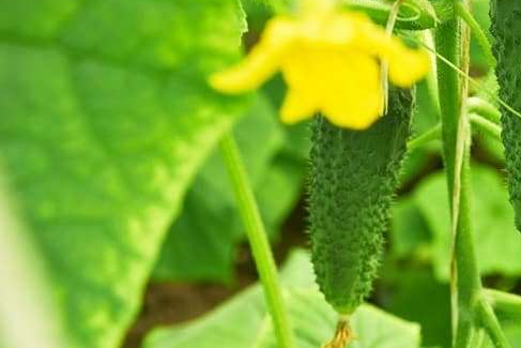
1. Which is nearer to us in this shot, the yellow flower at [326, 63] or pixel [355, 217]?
yellow flower at [326, 63]
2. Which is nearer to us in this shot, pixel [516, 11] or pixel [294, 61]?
pixel [294, 61]
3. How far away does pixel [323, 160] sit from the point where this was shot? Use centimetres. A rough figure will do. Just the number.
54
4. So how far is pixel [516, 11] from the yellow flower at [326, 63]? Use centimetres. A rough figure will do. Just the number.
16
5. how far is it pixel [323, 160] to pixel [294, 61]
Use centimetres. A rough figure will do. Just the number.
19
